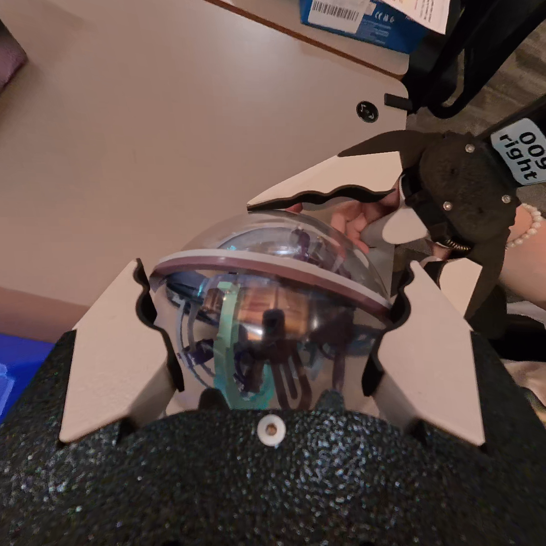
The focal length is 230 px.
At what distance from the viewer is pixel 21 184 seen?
0.747ft

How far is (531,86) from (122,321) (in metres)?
2.812

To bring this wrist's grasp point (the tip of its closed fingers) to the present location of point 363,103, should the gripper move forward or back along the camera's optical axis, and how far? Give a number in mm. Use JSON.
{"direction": "forward", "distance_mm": 179}

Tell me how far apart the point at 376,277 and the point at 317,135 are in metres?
0.256

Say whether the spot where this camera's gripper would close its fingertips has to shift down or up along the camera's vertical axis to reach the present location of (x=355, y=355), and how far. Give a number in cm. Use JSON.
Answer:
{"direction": "down", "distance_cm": 5.8}

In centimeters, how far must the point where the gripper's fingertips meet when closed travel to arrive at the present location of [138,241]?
16.8

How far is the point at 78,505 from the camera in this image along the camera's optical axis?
40 millimetres

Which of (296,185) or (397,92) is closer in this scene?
(296,185)

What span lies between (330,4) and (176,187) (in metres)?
0.341

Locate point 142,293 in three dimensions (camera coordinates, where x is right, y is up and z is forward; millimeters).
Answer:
(-54, -8, 95)

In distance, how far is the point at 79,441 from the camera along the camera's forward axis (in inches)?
2.04

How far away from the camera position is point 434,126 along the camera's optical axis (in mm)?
1383

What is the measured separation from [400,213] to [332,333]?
4.38 inches

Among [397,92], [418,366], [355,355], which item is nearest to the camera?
[418,366]

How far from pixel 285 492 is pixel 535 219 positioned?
30.8 centimetres

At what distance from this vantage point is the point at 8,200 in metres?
0.223

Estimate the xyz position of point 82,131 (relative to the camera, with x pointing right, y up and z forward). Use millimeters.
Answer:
(-207, 153, 248)

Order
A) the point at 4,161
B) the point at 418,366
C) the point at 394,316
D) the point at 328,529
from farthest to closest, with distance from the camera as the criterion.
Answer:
the point at 4,161 > the point at 394,316 > the point at 418,366 > the point at 328,529

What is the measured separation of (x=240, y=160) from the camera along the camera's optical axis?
28.0 cm

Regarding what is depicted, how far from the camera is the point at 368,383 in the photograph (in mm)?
74

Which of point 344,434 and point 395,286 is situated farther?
point 395,286

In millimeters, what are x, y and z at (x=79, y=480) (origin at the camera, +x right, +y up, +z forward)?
(-39, -41, 46)

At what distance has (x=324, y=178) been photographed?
14.2 centimetres

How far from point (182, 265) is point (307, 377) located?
0.084m

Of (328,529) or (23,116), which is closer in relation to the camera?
(328,529)

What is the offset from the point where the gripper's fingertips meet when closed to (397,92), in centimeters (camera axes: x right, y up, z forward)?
(18.9, 25.9, 19.5)

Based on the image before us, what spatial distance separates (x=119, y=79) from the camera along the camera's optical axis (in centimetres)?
26.6
